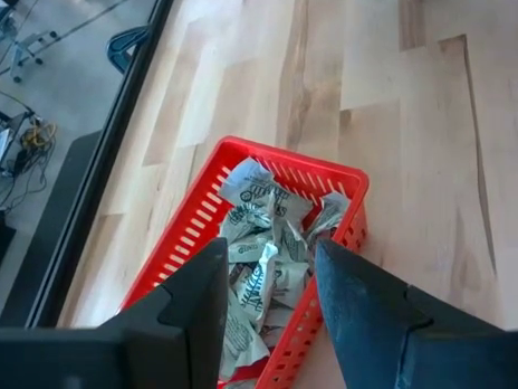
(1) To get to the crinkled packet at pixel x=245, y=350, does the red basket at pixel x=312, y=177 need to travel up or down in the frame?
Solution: down
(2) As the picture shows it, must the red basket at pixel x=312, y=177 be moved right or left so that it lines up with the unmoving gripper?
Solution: left
